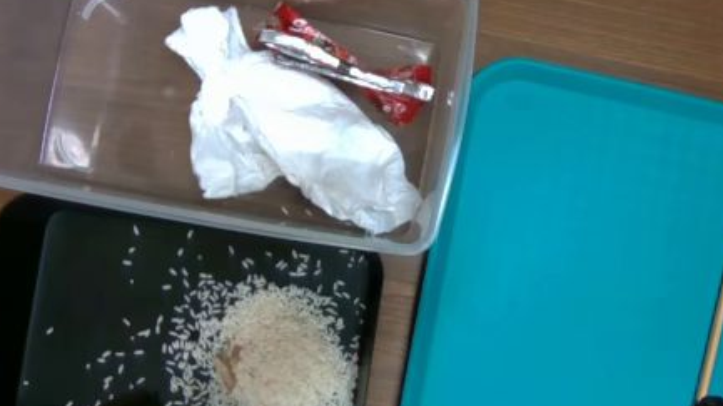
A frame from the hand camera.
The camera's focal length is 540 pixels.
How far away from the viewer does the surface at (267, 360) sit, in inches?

17 inches.

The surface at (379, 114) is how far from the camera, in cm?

44 centimetres.

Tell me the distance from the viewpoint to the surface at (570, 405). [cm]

41 centimetres.

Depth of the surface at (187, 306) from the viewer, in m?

0.43 metres.

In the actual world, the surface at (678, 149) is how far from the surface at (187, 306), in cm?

42 centimetres.

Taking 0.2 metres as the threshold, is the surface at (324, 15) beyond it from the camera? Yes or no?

Yes.

